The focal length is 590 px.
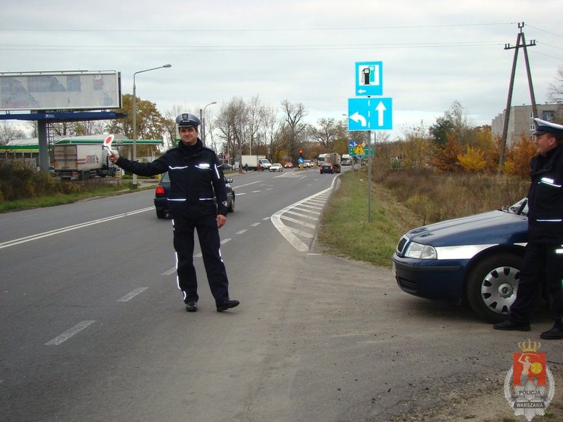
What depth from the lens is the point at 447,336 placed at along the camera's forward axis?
538 cm

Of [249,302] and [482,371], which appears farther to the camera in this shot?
[249,302]

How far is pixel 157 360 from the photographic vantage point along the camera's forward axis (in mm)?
4918

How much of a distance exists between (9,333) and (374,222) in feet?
34.5

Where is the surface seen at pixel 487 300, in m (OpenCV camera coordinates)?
(2.00, 0.86, 5.73)

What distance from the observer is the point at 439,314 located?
20.4ft

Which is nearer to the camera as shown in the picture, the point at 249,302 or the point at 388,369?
the point at 388,369

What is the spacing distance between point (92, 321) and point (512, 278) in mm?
4263

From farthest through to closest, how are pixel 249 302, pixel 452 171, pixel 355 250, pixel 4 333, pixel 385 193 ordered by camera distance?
pixel 452 171 → pixel 385 193 → pixel 355 250 → pixel 249 302 → pixel 4 333

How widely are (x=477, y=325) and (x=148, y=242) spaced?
825cm

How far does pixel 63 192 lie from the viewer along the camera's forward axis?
3148 centimetres

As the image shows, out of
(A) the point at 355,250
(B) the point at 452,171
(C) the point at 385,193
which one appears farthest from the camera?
(B) the point at 452,171

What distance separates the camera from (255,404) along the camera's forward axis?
400 cm

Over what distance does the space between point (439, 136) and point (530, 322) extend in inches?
2473

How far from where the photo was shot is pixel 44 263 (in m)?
9.88

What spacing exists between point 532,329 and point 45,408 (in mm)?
4216

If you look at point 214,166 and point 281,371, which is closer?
point 281,371

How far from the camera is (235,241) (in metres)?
12.7

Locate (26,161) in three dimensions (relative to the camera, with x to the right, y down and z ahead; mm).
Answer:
(-13343, -2604, 30906)

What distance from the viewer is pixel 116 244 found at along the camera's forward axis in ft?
39.8

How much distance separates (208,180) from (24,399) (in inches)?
119

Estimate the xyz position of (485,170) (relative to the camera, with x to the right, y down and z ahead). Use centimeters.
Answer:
(1608, -318, 4672)

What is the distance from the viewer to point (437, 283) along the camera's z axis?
5895 mm
